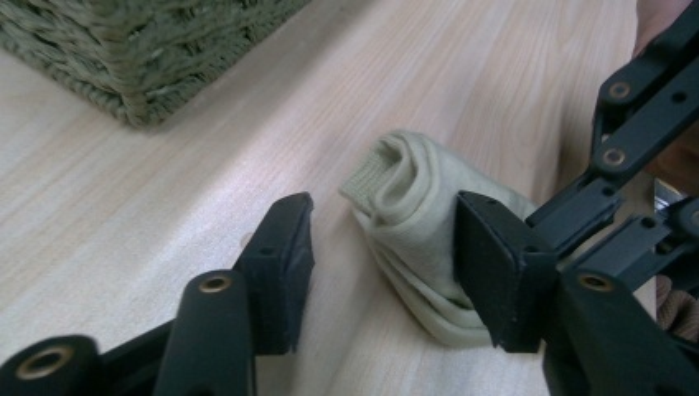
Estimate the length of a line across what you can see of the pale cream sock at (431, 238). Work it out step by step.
True span ~ 4.4 cm
Opposite edges: (398, 291), (475, 168)
Span in the image = sqrt((475 - 398)**2 + (291 - 168)**2) = 145 px
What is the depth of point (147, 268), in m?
0.102
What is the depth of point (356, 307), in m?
0.113
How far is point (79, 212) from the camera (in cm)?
10.4
